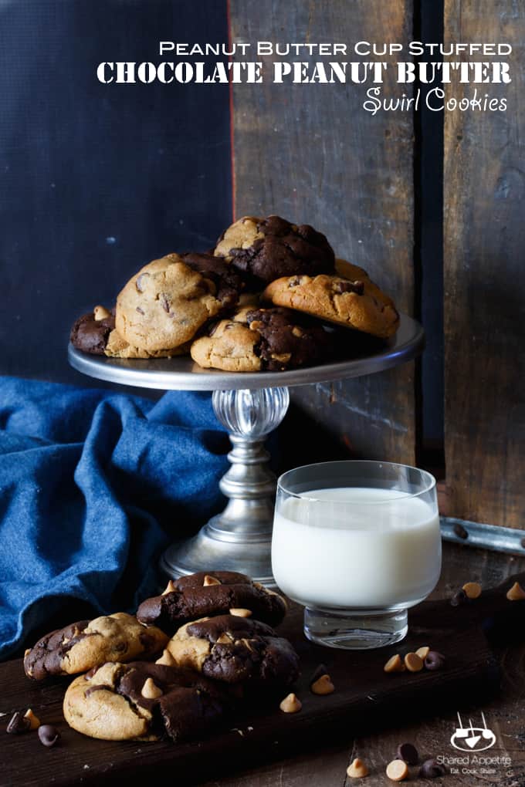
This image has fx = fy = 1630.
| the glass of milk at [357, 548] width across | 8.7 centimeters |
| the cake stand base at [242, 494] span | 11.6 centimeters |
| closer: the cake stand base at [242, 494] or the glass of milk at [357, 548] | the glass of milk |
